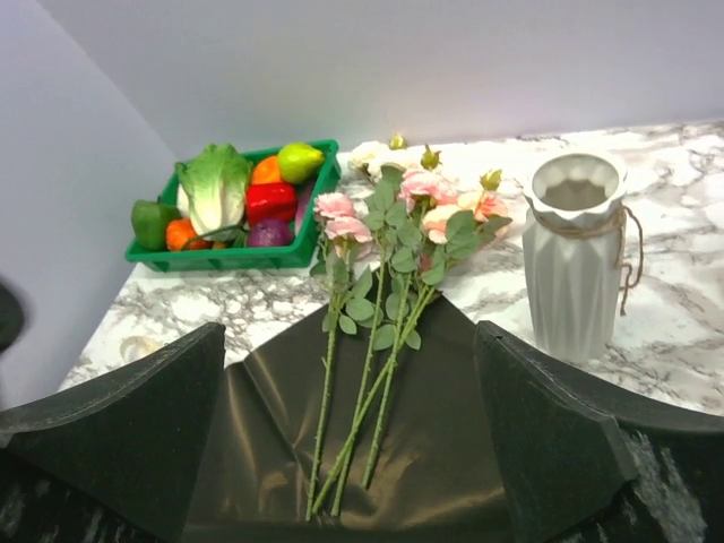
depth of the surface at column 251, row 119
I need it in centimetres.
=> 84.0 cm
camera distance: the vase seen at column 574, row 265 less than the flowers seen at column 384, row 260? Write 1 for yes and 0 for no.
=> 1
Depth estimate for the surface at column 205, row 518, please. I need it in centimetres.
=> 52.5 cm
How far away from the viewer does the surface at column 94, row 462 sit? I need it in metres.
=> 0.079 m
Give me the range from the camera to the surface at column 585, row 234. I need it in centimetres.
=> 32.0 cm
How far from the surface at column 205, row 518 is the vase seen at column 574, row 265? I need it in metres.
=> 0.497 m
